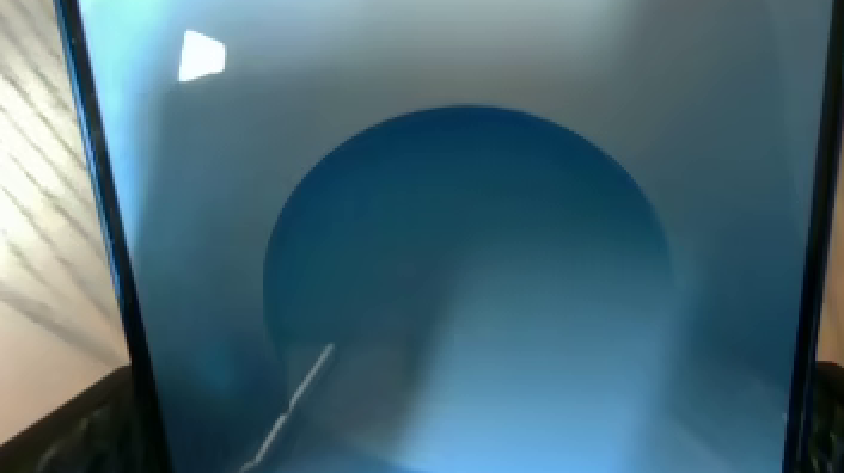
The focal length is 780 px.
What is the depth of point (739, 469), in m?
0.087
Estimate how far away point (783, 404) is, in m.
0.084
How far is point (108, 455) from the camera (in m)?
0.082
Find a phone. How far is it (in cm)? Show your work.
Position in the image: (457, 22)
Opposite edges: (97, 190), (833, 176)
Span in the image = √((833 - 97)² + (190 - 176)²) = 736 px
Real span ≈ 7.4 cm
Distance = focal length · real span / span in the image = 780 · 7.4 / 736 = 7.8 cm
